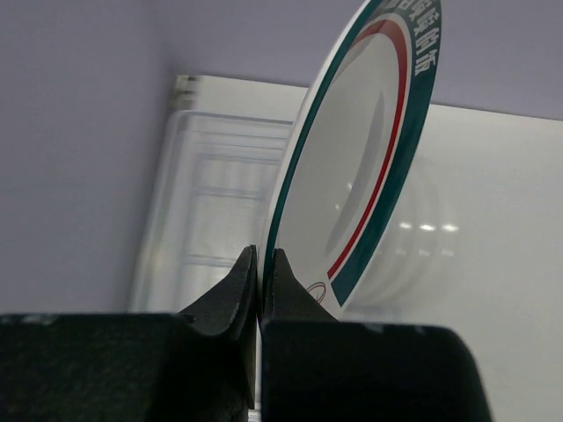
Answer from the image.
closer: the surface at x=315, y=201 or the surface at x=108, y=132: surface at x=315, y=201
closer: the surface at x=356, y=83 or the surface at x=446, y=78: surface at x=356, y=83
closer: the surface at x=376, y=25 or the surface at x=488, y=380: surface at x=376, y=25
